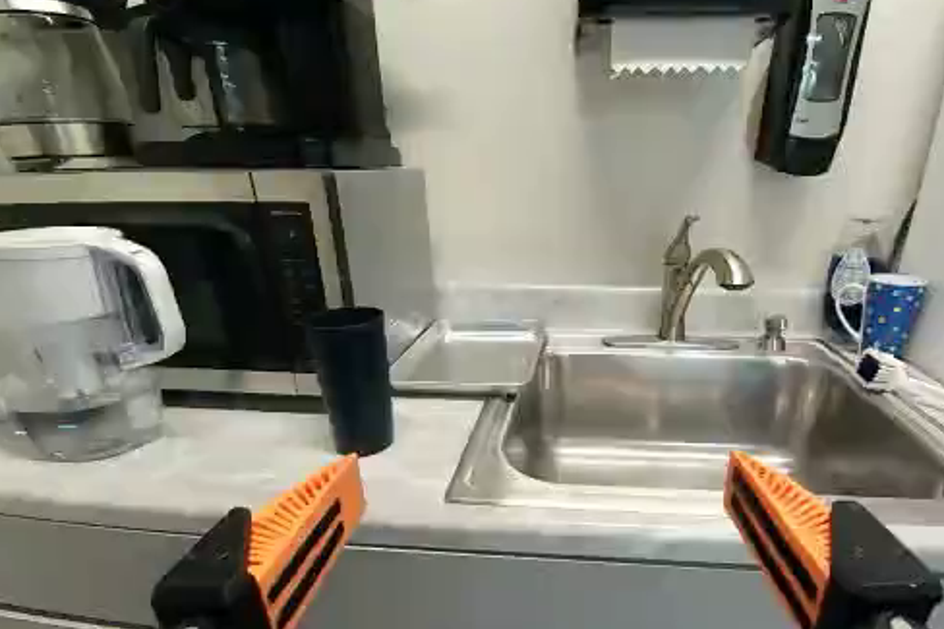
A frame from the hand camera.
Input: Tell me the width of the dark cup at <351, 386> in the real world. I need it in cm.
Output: I'd say 7.7 centimetres.
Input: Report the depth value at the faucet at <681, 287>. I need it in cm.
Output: About 82.2 centimetres from the camera.
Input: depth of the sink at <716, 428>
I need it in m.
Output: Roughly 0.888 metres from the viewpoint.
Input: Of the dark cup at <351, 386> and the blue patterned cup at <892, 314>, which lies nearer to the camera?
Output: The dark cup is nearer the lens.
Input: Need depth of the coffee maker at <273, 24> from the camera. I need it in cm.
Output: Its depth is about 60.8 centimetres.
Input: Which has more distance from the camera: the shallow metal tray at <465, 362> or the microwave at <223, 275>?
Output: The shallow metal tray.
